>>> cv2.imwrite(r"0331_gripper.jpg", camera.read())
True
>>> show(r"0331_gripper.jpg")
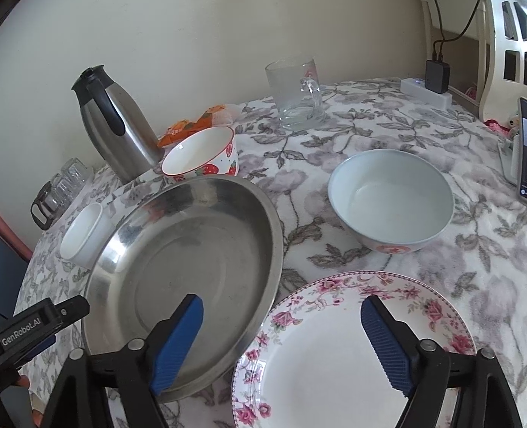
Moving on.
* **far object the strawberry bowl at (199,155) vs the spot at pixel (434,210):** the strawberry bowl at (199,155)
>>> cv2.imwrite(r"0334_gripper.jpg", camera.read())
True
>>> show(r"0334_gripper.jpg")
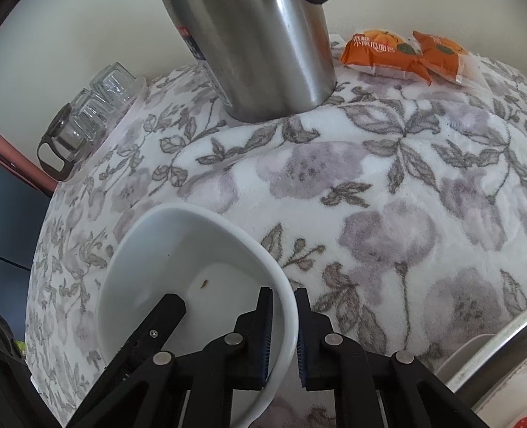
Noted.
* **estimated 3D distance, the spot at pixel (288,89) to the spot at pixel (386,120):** 8.7 cm
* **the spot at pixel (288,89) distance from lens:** 18.0 cm
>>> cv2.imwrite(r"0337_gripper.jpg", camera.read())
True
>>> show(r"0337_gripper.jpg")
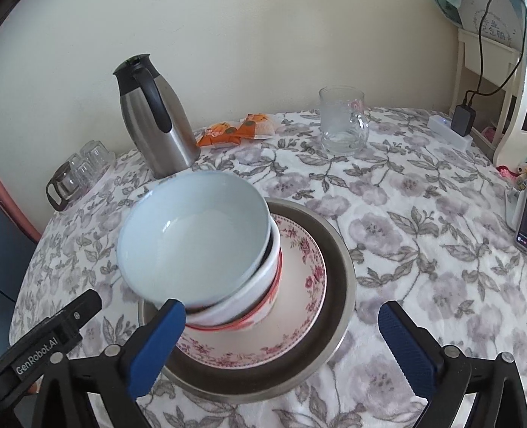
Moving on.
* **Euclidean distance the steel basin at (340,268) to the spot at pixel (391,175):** 22.8 cm
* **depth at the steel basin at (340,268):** 20.4 cm
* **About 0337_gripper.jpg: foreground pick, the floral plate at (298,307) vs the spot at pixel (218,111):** the floral plate at (298,307)
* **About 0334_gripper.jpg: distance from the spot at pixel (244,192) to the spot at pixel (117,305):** 12.3 cm
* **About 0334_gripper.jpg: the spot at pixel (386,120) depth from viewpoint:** 16.3 cm
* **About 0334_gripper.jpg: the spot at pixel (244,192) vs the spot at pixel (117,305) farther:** the spot at pixel (244,192)
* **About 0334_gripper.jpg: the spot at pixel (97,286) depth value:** 20.0 cm
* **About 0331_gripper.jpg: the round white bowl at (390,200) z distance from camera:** 20.2 cm
